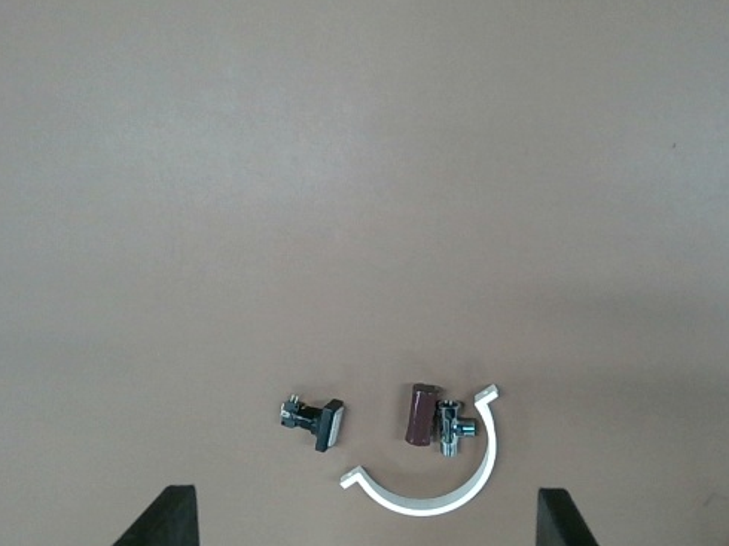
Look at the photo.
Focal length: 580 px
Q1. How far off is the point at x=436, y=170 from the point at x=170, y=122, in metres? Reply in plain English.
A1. The estimated distance from the point at x=436, y=170 to the point at x=170, y=122 is 0.282 m.

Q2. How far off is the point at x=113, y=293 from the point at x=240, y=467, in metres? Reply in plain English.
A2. The estimated distance from the point at x=113, y=293 to the point at x=240, y=467 is 0.240 m.

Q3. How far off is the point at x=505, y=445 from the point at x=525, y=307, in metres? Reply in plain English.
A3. The estimated distance from the point at x=505, y=445 to the point at x=525, y=307 is 0.155 m.

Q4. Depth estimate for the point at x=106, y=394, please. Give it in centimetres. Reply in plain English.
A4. Relative to the camera, the point at x=106, y=394 sits at a depth of 66.6 cm.

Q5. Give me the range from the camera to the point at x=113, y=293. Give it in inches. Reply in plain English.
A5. The camera sees the point at x=113, y=293 at a depth of 25.7 in.

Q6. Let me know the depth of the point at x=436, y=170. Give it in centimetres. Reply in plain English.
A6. Looking through the camera, the point at x=436, y=170 is about 59.5 cm away.

